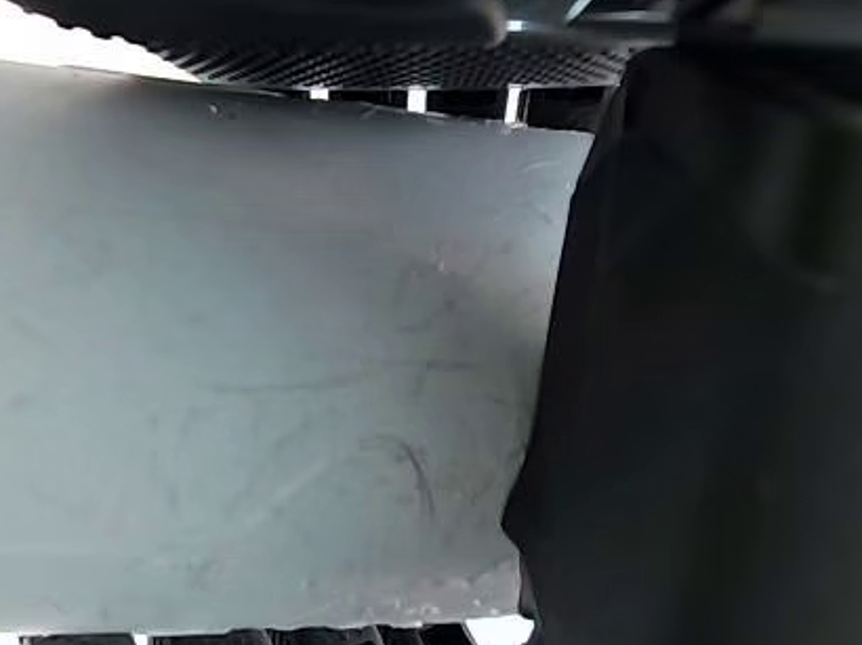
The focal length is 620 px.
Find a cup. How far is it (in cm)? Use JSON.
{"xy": [215, 349], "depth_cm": 6.3}
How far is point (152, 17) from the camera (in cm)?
6.1
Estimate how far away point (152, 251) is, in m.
0.065
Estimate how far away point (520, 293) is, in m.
0.069
